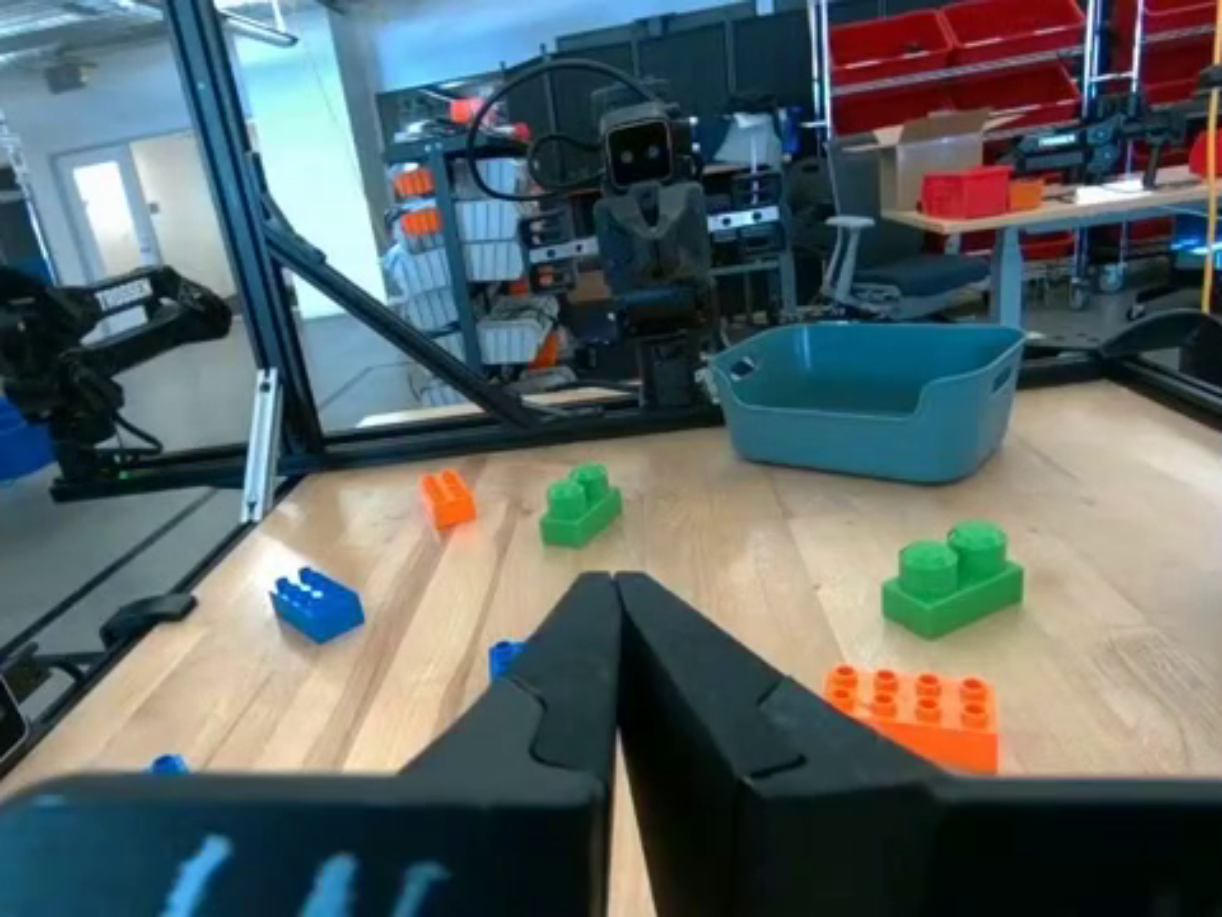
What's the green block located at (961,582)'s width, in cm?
about 4.2 cm

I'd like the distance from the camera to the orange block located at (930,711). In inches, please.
about 12.3 in

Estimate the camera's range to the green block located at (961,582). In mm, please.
about 397 mm

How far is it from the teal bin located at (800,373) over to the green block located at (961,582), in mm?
about 326 mm

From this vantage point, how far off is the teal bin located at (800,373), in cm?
about 69.4 cm

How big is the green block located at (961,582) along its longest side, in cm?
about 6.2 cm

